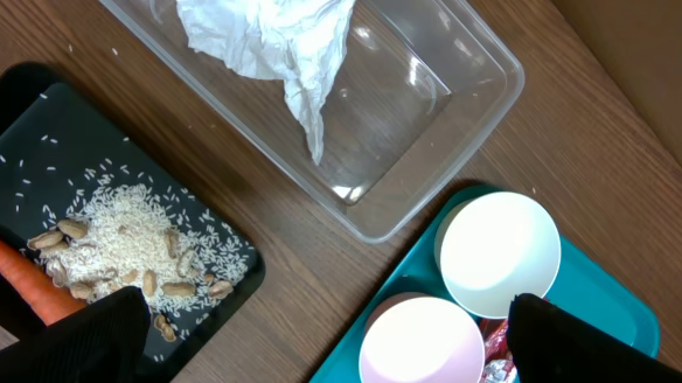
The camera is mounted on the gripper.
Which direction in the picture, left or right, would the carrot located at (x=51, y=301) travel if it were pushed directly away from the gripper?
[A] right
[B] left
B
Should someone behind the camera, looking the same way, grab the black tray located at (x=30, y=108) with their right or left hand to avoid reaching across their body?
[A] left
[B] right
A
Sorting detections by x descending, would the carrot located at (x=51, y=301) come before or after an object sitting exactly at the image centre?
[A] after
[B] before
A
